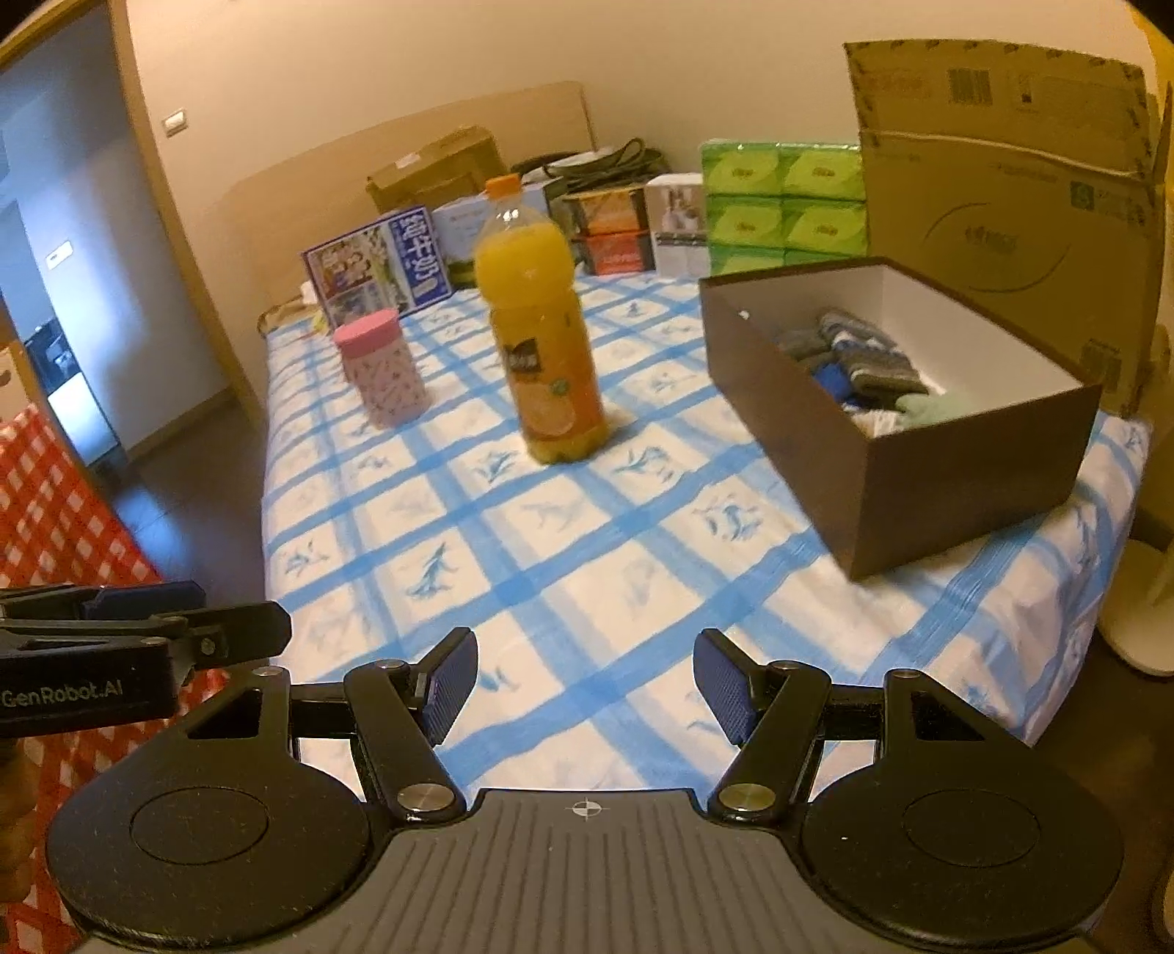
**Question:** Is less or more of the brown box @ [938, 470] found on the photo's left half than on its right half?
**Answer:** Less.

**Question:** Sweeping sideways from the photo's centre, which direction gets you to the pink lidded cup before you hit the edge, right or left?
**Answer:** Left.

